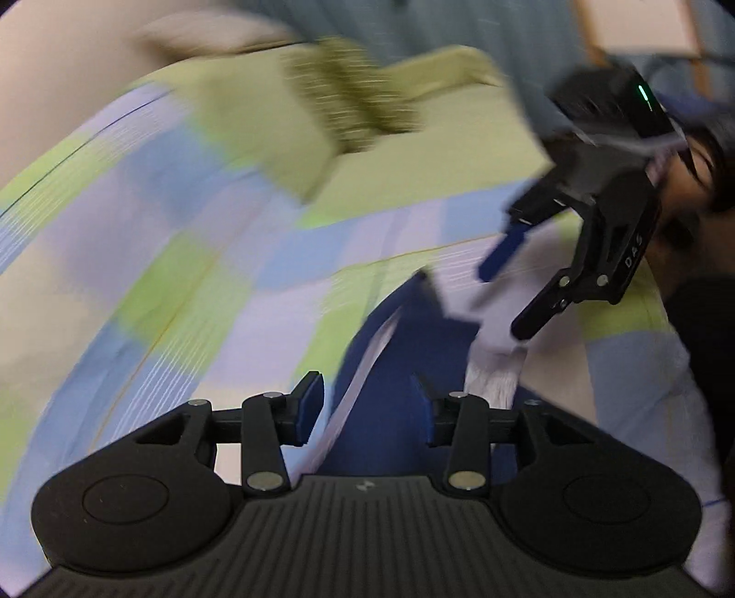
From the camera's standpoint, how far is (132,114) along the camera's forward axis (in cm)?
40.1

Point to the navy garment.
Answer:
[395,368]

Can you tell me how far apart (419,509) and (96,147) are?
56.3 cm

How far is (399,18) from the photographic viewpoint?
1.095 m

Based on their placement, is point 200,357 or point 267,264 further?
point 267,264

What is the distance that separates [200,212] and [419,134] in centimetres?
59.2

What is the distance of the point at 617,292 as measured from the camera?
0.502 ft

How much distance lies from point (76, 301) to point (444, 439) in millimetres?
429

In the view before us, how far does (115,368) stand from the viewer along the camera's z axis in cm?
32.6

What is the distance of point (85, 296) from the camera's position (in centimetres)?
31.4

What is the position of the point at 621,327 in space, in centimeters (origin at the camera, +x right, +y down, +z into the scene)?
(19.6, 2.5, 21.3)

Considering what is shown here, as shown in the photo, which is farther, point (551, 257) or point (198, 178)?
point (198, 178)

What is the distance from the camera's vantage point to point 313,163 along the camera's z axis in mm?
809

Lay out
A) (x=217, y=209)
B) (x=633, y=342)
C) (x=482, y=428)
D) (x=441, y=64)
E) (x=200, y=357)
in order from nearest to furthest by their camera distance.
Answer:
(x=482, y=428) < (x=633, y=342) < (x=200, y=357) < (x=217, y=209) < (x=441, y=64)

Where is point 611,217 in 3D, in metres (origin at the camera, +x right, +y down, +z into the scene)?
(0.139, -0.045, 0.158)

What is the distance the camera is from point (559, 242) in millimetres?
304

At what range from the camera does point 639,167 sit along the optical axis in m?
0.144

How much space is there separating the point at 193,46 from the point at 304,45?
34.6cm
